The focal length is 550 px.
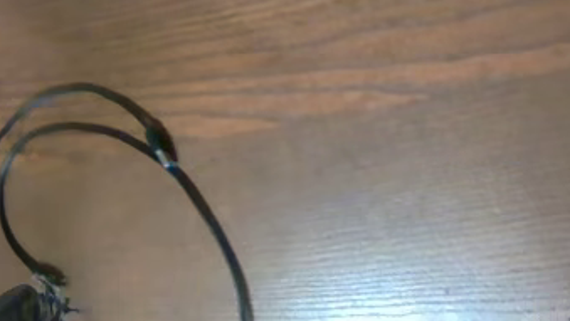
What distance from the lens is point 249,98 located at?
0.399 metres

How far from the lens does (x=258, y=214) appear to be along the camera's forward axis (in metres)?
0.401

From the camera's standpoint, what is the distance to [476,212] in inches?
13.83

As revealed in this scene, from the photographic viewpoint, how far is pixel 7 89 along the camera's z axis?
47.0 cm

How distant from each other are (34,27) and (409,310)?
1.223ft

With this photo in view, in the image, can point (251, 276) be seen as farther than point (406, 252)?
Yes

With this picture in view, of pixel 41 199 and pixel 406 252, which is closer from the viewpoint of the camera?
pixel 406 252

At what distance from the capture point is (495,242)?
349 millimetres

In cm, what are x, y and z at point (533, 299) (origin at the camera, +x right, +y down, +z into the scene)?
(15.8, 8.8, 34.3)

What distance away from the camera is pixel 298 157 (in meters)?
0.389

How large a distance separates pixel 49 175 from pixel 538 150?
0.376 metres

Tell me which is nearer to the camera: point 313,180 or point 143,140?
point 313,180

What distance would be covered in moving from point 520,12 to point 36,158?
1.280ft

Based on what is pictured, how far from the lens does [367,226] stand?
1.231 ft

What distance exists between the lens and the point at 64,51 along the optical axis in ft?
1.475

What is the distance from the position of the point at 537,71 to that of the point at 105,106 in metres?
0.320

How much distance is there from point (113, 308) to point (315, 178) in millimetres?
200

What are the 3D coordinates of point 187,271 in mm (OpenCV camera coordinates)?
(-74, 84, 423)

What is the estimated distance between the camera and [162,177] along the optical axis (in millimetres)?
425

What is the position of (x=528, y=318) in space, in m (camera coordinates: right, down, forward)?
(0.155, 0.100, 0.344)

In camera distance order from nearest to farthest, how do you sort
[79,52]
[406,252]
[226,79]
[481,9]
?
[481,9] → [406,252] → [226,79] → [79,52]

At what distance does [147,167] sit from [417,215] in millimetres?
209

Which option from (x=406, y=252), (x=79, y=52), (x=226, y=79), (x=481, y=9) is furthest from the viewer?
(x=79, y=52)
